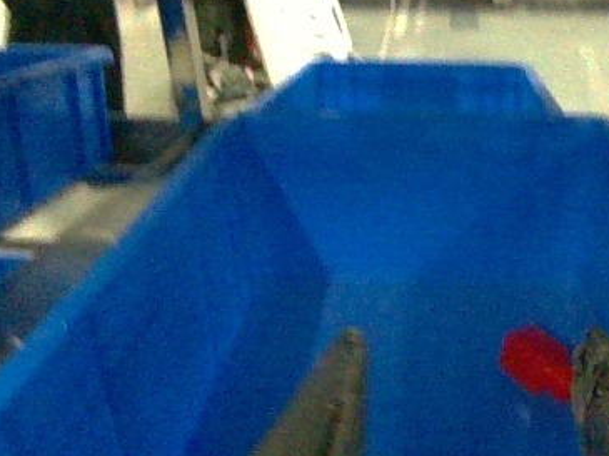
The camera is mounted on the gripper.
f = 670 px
Out of point [100, 416] and point [594, 318], which one is the farther away? point [594, 318]
What's the z-distance of point [77, 164] from the camera? No need to be exact. 102cm
Which is at less depth: point [331, 386] or the dark blue crate at pixel [196, 293]? point [331, 386]
is point [284, 269] closer than 30cm to the camera no
Which has more distance from the camera: point [135, 314] or point [24, 224]? point [24, 224]
